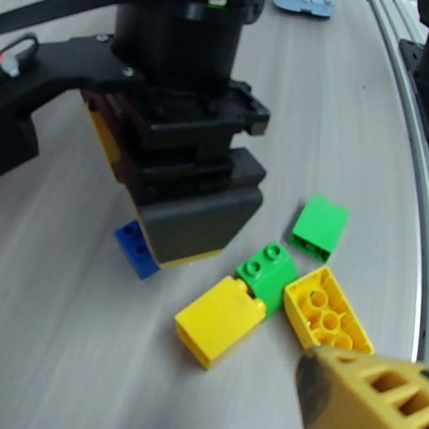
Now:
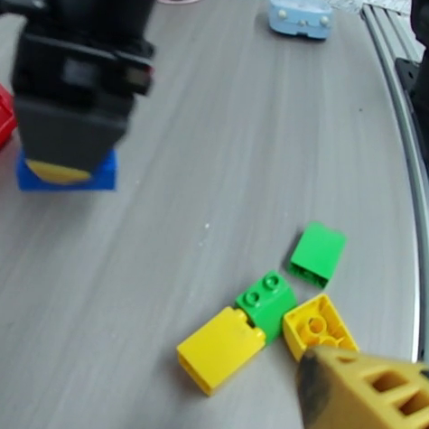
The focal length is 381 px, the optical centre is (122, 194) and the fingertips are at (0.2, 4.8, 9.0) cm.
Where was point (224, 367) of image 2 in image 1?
[224, 339]
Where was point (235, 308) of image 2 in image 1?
[235, 278]
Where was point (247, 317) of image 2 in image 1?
[247, 287]
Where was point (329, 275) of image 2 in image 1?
[331, 249]
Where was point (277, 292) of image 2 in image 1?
[278, 262]
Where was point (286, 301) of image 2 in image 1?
[288, 272]
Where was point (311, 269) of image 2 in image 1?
[312, 242]
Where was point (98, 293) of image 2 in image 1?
[96, 260]
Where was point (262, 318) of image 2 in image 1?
[263, 289]
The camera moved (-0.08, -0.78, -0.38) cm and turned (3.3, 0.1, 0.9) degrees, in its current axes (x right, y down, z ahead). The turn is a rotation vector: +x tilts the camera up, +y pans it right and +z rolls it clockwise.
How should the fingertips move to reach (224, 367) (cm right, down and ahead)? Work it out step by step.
Match in image 1: (224, 339)
Lens distortion: small
Without the rotation = (224, 339) rotated by (-3.3, -0.1, -0.9) degrees = (228, 363)
Parallax in x = 228 - 224 = 4 px, too small to triangulate
Depth by eye ≈ 17.8 cm
Right of the camera ≈ 5.4 cm
Down from the camera ≈ 9.1 cm
Offset = (right, down, depth) - fingertips = (5.4, 9.1, 17.8) - (0.2, 4.8, 9.0) = (5.2, 4.3, 8.8) cm
If I closed now, would that point be between the fingertips? no
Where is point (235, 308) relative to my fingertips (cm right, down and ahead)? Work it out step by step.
Match in image 1: (235, 278)
Lens distortion: small
Without the rotation = (235, 278) rotated by (-3.3, -0.1, -0.9) degrees = (237, 299)
Parallax in y = 299 - 308 = -9 px, too small to triangulate
Depth by eye ≈ 20.7 cm
Right of the camera ≈ 6.6 cm
Down from the camera ≈ 6.6 cm
Offset = (right, down, depth) - fingertips = (6.6, 6.6, 20.7) - (0.2, 4.8, 9.0) = (6.4, 1.8, 11.7) cm
If I closed now, would that point be between the fingertips? no
